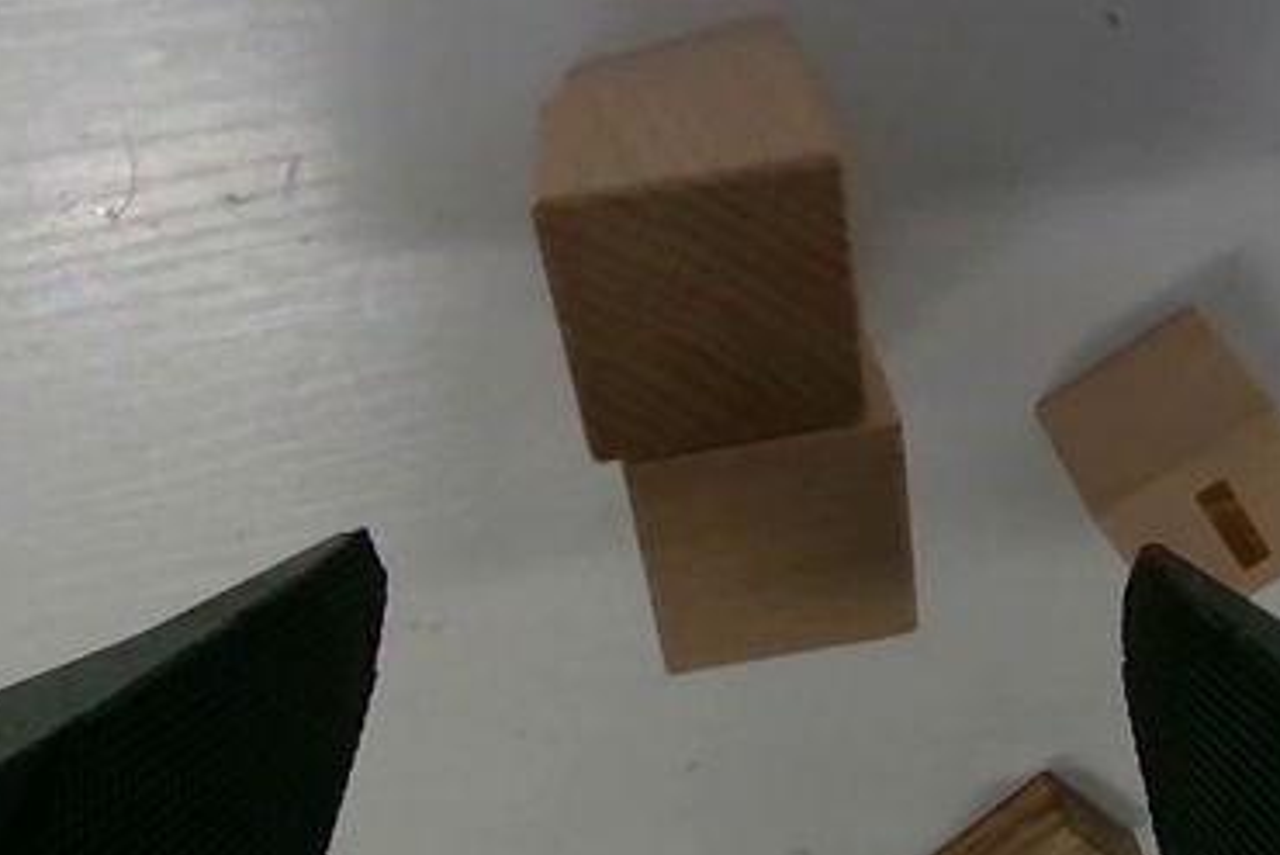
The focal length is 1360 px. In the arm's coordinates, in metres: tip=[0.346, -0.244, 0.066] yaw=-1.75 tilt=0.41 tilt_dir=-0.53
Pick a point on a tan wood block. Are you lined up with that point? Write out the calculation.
Tan wood block: pixel (1046, 849)
Spot straight below the gripper: (744, 553)
Error right in the image ~ 0.060 m
Error up in the image ~ -0.105 m
Image right, in the arm's axes = (cos(yaw), sin(yaw)) = (cos(-1.75), sin(-1.75)) = (-0.178, -0.984)
Image up, in the arm's axes = (-sin(yaw), cos(yaw)) = (0.984, -0.178)
Move = error right * image right + error up * image up = 0.060 * (-0.178, -0.984) + (-0.105) * (0.984, -0.178) = (-0.114, -0.040) m
Goal = tip + move = (0.346, -0.244) + (-0.114, -0.040) = (0.232, -0.284) m
Length of the move = sqrt((-0.114)**2 + (-0.040)**2) = 0.121 m
Lined up (within 0.02 m)? 0.121 >= 0.02, so no
